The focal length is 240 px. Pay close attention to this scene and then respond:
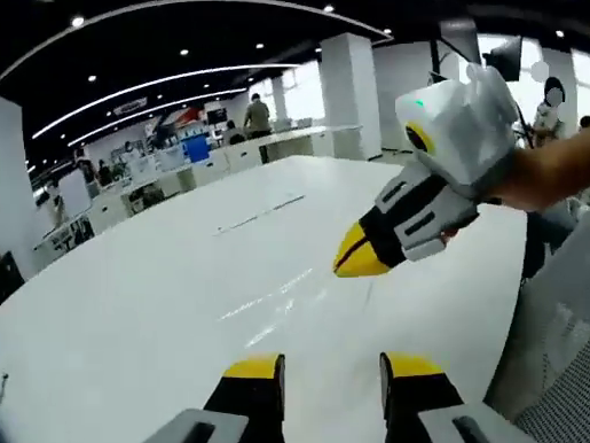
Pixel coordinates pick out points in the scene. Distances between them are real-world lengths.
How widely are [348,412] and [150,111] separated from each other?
753.7 centimetres

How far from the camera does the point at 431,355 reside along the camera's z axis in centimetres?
19.6

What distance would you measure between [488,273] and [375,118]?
4.683 metres

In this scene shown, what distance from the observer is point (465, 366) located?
0.168 metres

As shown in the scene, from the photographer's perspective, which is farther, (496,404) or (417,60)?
(417,60)

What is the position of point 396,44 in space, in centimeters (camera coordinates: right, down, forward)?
(197.9, -388.7, 383.9)

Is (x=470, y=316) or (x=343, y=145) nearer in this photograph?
(x=470, y=316)

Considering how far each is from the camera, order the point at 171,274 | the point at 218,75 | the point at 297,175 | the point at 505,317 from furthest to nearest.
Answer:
the point at 218,75 > the point at 297,175 > the point at 171,274 > the point at 505,317

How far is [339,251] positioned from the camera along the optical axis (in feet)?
0.724

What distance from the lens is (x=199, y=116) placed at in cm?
634.7

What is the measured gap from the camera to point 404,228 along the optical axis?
17.3 cm

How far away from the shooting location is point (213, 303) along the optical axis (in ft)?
1.106

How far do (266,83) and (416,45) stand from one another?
161.16 inches

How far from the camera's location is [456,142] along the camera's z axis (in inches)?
4.39

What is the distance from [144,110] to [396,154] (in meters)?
6.429

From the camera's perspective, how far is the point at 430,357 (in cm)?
19.4

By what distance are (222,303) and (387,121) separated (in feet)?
17.669

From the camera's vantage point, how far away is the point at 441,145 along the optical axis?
0.117 meters

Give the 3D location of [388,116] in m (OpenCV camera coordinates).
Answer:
(1.957, -2.334, 4.658)

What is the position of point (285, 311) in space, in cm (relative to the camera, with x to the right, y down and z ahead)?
(-1.4, 11.6, 30.2)

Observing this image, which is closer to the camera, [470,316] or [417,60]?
[470,316]

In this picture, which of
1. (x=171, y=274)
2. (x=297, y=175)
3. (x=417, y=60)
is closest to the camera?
(x=171, y=274)

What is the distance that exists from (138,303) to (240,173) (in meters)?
0.920
